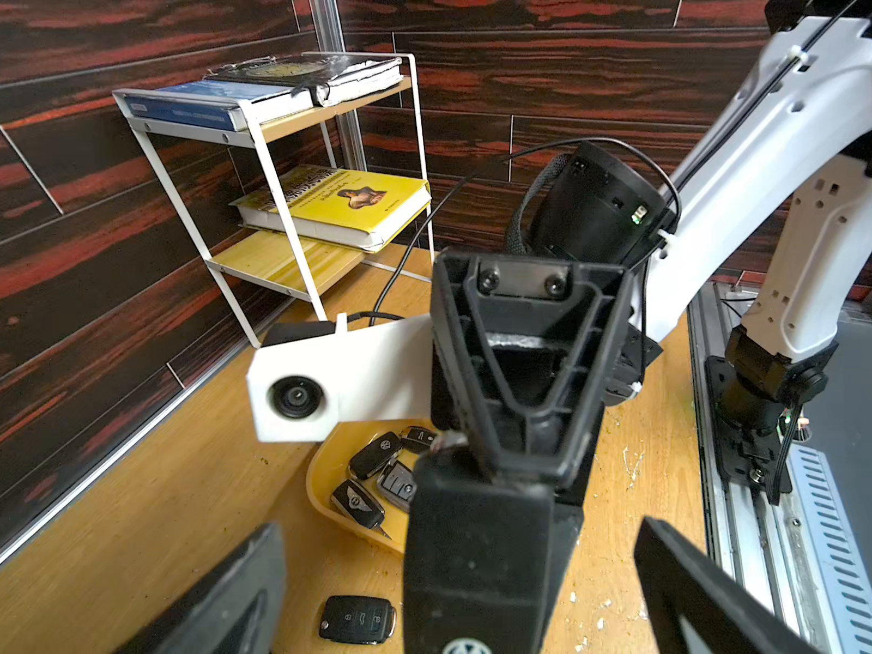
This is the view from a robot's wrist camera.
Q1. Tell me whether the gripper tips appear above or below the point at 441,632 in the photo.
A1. Above

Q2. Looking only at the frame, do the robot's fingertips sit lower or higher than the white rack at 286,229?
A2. Lower

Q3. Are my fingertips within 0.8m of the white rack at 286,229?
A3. Yes

